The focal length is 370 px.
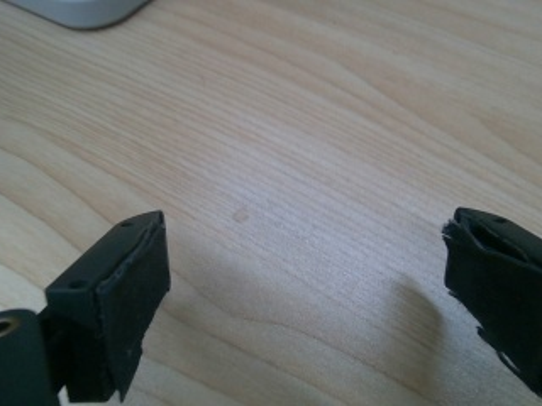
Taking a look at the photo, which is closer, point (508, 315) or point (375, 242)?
point (508, 315)

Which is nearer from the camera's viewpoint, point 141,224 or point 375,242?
point 141,224

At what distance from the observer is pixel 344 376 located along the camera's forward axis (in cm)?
9.6

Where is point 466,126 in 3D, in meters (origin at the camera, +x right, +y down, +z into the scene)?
(0.075, -0.030, 0.140)

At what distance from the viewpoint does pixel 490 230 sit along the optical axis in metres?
0.08

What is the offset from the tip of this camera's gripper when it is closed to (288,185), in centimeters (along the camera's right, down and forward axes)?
(-0.5, -1.3, 1.5)

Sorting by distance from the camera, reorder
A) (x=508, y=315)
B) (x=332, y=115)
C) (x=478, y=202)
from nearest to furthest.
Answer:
(x=508, y=315) < (x=478, y=202) < (x=332, y=115)

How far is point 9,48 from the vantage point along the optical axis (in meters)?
0.17

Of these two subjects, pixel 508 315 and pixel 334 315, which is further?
pixel 334 315

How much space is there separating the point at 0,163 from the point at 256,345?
4.39 inches

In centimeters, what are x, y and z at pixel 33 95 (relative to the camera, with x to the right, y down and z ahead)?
(-9.6, -4.4, 14.9)

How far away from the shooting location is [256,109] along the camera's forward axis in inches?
5.72

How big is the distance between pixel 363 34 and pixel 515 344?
0.15 metres

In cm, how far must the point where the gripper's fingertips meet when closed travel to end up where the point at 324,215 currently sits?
1.1

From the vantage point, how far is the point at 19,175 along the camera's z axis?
0.13 metres

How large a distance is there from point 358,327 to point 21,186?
120 millimetres

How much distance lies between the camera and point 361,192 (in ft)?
0.41

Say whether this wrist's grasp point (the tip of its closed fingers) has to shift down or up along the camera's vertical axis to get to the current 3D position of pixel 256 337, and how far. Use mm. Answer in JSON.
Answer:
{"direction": "down", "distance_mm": 31}

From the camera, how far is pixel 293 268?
11.1 centimetres

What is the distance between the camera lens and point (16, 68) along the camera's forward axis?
0.519 ft

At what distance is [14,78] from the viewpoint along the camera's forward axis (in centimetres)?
15.5

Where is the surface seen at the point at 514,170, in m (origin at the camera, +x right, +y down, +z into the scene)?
(0.087, -0.012, 0.129)

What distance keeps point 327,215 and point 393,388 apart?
0.173 ft

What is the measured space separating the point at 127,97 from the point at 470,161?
0.13 m

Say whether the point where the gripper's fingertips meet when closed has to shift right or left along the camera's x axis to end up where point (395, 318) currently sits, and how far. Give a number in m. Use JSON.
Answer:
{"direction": "right", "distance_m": 0.024}

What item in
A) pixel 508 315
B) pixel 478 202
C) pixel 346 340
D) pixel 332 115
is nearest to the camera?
pixel 508 315

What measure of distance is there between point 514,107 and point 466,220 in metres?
0.09
